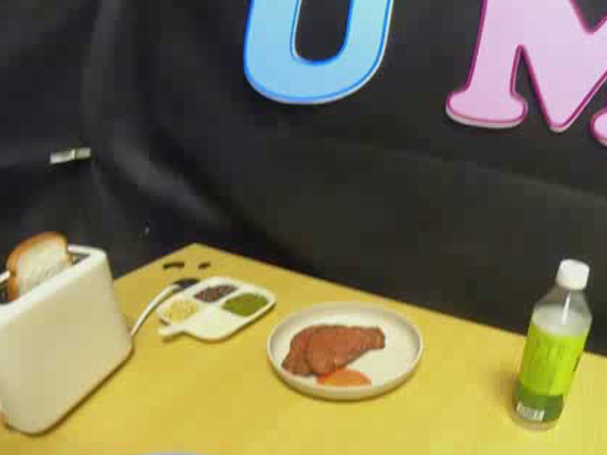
Compare the white cap located at (574, 275) with the surface at (269, 305): which one is closer to the camera?
white cap located at (574, 275)
Using depth, how far is the surface at (204, 271) from the white cap located at (574, 275), in m? Digits only.
0.697
Relative to the surface at (408, 128), how far back does the surface at (138, 237) sit, in m? Digits only.
0.497
Can you tell how far the surface at (405, 240) is from the camera, in m? Digits only.
0.781
how far away is the divided condiment dish located at (215, 309) from the camera in this shot
[m] Digits only.
0.746
